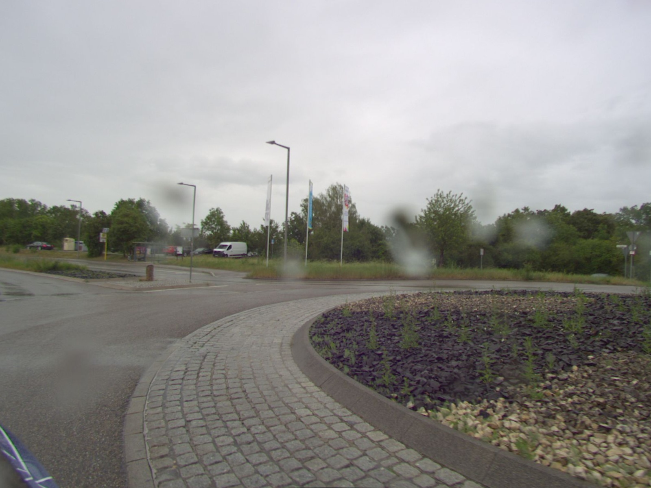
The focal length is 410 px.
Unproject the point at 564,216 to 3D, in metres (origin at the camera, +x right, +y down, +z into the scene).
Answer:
(44.95, -5.10, 75.36)

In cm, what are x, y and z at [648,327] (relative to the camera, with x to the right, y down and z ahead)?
(466, 117, 577)

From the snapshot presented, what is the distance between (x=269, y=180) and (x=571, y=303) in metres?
28.0

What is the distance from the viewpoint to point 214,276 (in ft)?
94.8

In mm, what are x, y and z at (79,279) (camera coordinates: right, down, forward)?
(-13470, 1921, 22514)

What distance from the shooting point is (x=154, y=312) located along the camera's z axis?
10805mm

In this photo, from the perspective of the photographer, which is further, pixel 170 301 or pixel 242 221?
pixel 242 221

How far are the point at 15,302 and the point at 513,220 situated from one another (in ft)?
230

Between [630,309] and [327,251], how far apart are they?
4454cm

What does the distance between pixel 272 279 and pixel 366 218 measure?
44308 millimetres

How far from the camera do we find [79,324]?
8889 mm

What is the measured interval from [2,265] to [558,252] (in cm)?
6256

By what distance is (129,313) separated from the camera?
34.6ft

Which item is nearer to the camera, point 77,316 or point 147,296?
point 77,316

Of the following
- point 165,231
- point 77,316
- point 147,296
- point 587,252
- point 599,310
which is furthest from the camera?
point 165,231

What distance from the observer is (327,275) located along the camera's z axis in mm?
24808

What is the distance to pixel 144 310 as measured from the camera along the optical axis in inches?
443

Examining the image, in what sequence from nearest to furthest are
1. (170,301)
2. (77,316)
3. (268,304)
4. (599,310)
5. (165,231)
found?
(599,310) < (77,316) < (268,304) < (170,301) < (165,231)

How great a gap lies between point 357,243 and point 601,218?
156ft

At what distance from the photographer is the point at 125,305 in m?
12.4

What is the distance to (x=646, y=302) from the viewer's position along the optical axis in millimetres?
8297

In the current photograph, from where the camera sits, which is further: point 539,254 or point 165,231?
point 165,231

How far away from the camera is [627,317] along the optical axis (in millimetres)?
6730
